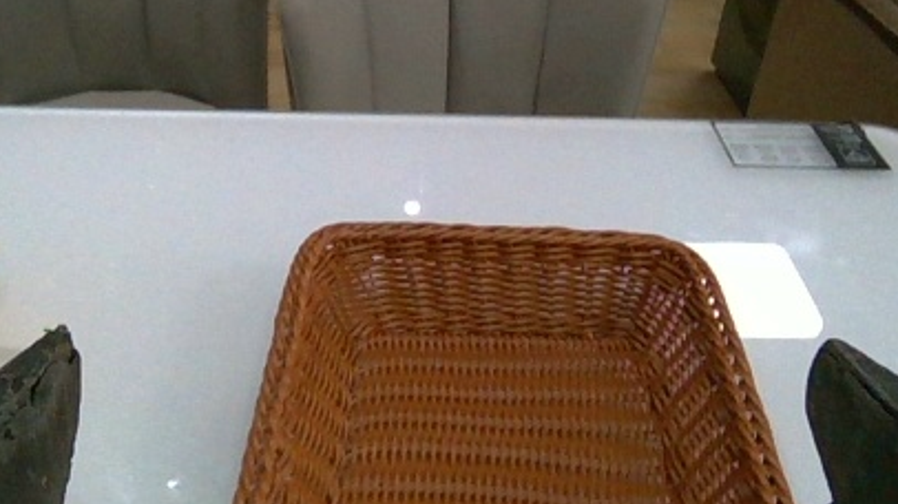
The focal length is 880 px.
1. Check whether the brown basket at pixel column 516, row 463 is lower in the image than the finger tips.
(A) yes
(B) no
A
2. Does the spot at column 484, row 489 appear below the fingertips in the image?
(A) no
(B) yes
B
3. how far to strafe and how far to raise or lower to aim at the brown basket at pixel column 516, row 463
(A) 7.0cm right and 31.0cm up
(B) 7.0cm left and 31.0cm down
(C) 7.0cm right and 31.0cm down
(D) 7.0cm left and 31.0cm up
C
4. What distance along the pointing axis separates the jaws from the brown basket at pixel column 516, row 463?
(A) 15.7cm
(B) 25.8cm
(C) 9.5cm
B
